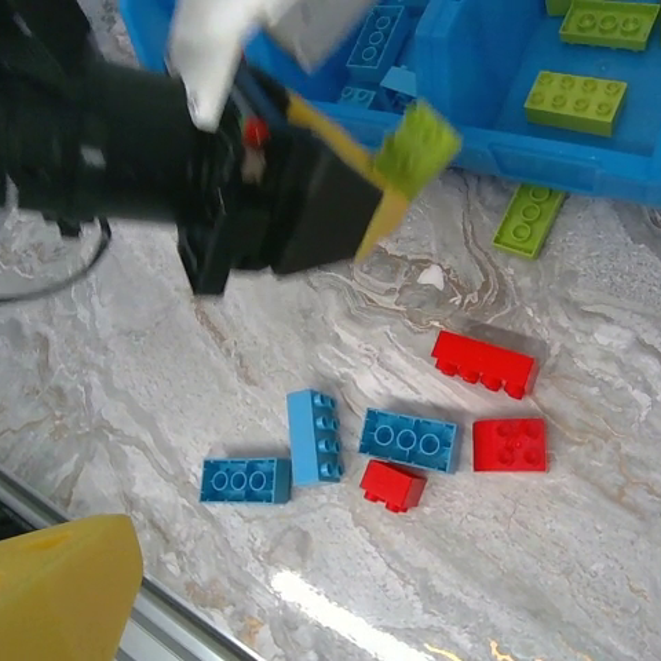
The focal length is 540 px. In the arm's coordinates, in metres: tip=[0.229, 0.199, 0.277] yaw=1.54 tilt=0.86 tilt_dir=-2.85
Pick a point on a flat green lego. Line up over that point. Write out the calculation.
Flat green lego: at (530, 221)
Going straight down, the gripper lands at: (555, 531)
Offset right in the image ≈ 0.009 m (as if seen from straight overhead; perspective puts the point's pixel left of the landing spot)
Offset up in the image ≈ 0.202 m
Image right, in the arm's axes = (cos(yaw), sin(yaw)) = (cos(1.54), sin(1.54)) = (0.031, 1.000)
Image up, in the arm's axes = (-sin(yaw), cos(yaw)) = (-1.000, 0.031)
Move = offset right · image right + offset up · image up = 0.009 · (0.031, 1.000) + 0.202 · (-1.000, 0.031) = (-0.202, 0.015) m
Target = tip + move = (0.229, 0.199) + (-0.202, 0.015) = (0.027, 0.214) m
Length of the move = √((-0.202)² + 0.015²) = 0.203 m
Already lined up (within 0.02 m)? 0.203 ≥ 0.02, so no
